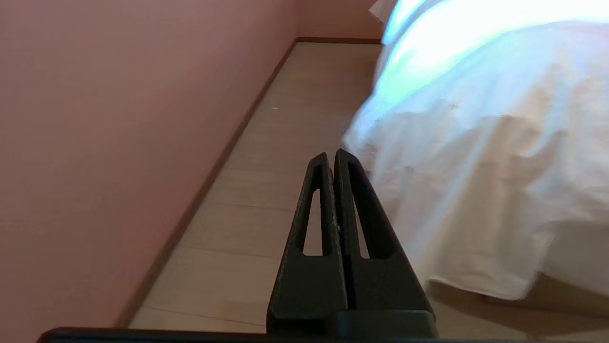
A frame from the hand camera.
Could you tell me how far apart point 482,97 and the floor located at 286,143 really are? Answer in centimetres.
105 centimeters
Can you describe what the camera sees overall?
The view shows a narrow strip of light-coloured floor running alongside a plain pinkish wall with a dark baseboard. On the right, pale fabric hangs down over what looks like a bed, with a bright bluish-green glow on its upper part. Black gripper fingers are visible at the bottom of the picture.
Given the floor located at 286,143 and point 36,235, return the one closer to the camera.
Point 36,235
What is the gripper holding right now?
Nothing, it looks empty.
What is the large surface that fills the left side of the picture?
It is a plain, pinkish-brown wall.
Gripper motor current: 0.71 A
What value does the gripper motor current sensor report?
0.71 A
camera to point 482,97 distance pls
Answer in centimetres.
42 centimeters
